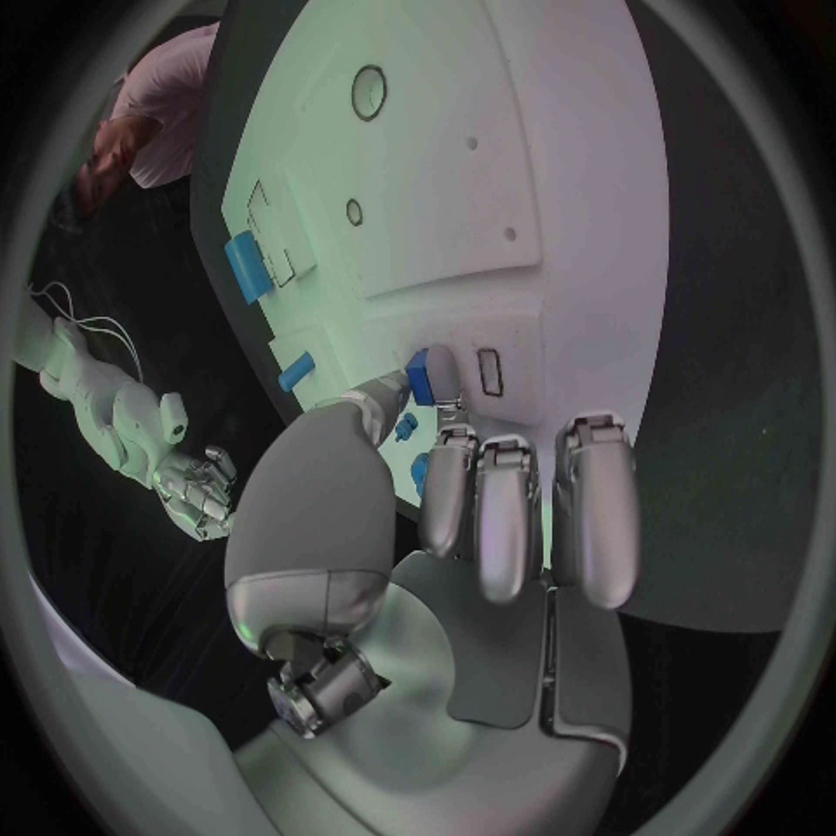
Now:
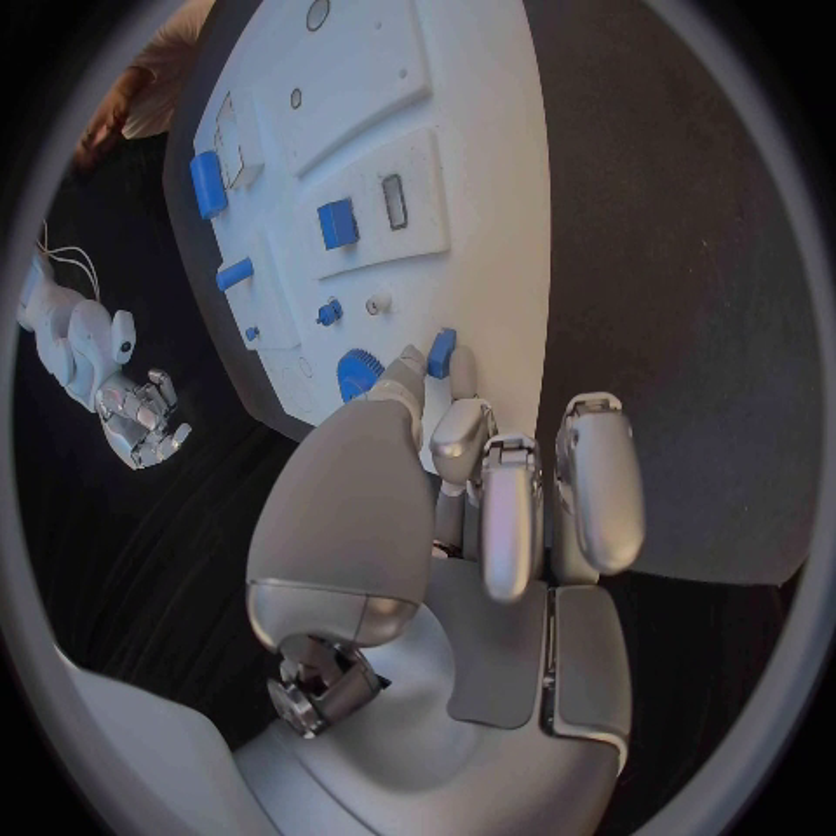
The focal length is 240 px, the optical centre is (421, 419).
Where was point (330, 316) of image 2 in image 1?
[406, 431]
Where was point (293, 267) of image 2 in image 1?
[361, 373]
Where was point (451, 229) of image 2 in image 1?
[545, 404]
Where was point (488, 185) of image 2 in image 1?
[590, 378]
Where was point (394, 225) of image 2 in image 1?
[487, 391]
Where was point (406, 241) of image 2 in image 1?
[499, 408]
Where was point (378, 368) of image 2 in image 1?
hidden
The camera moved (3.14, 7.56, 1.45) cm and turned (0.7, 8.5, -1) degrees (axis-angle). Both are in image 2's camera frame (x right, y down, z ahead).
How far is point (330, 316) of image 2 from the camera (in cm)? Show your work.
Same point in image 1: (406, 431)
Lens distortion: too large to triangulate
Depth by eye ≈ 17.2 cm
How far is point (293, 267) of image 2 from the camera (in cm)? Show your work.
Same point in image 1: (361, 373)
Lens distortion: too large to triangulate
Depth by eye ≈ 17.4 cm
